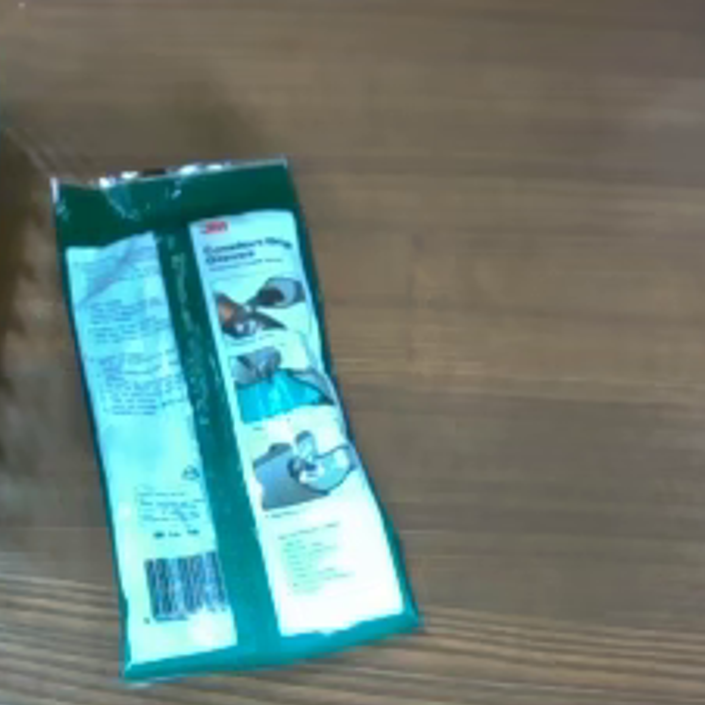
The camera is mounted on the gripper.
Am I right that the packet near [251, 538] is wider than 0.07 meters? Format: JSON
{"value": true}
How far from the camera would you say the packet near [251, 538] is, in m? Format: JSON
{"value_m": 0.483}
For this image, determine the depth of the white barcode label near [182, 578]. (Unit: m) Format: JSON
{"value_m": 0.472}
